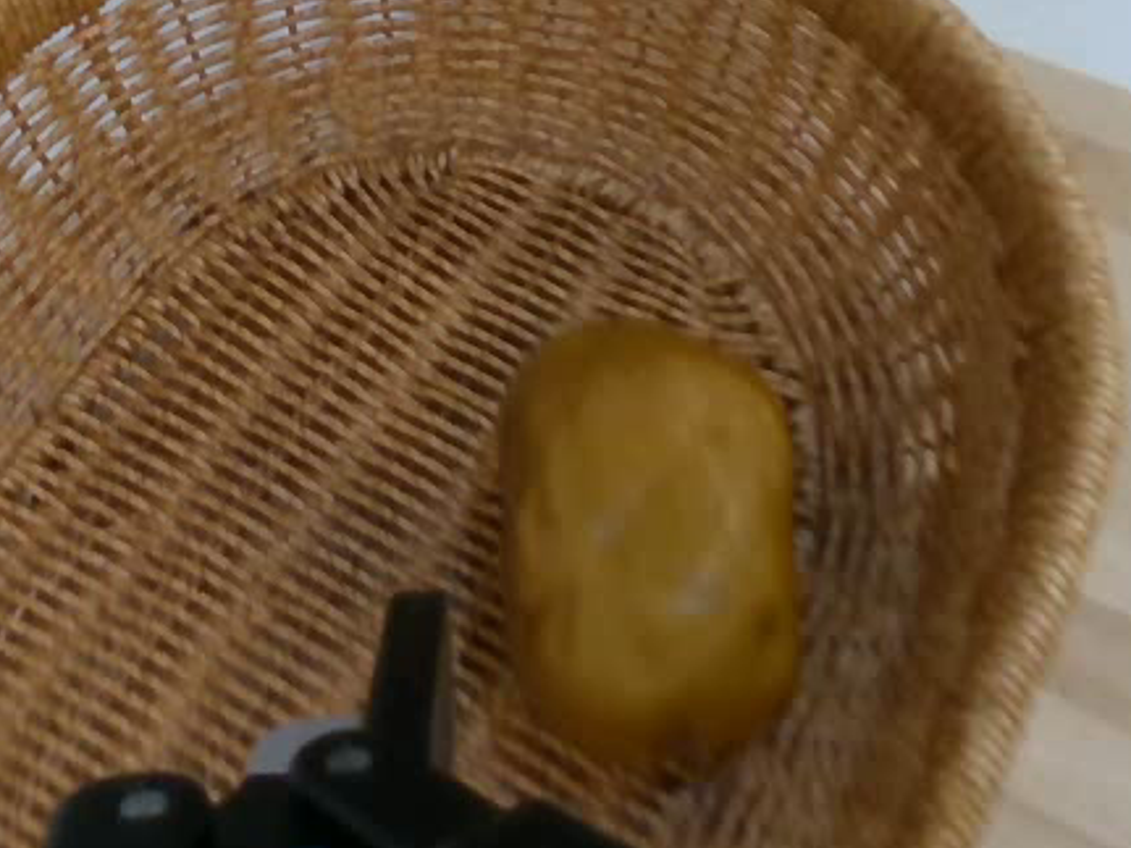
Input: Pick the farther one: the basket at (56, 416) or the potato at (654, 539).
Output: the basket
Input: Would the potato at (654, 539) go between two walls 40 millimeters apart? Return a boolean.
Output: false
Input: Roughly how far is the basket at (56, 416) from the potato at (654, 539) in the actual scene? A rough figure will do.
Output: 16 centimeters
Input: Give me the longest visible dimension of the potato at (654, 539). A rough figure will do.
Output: 9 centimeters
